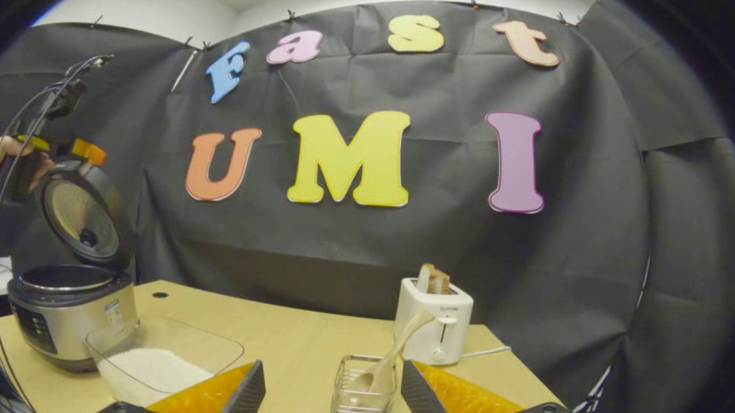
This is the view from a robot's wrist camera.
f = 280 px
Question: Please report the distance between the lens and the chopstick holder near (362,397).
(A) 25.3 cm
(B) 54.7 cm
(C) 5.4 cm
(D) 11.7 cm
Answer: (A)

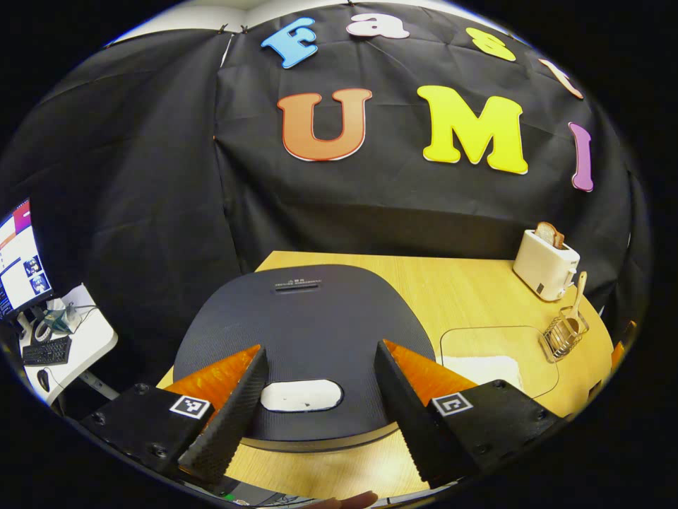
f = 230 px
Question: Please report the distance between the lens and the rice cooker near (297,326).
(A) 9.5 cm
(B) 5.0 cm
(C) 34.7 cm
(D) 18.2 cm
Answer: (D)

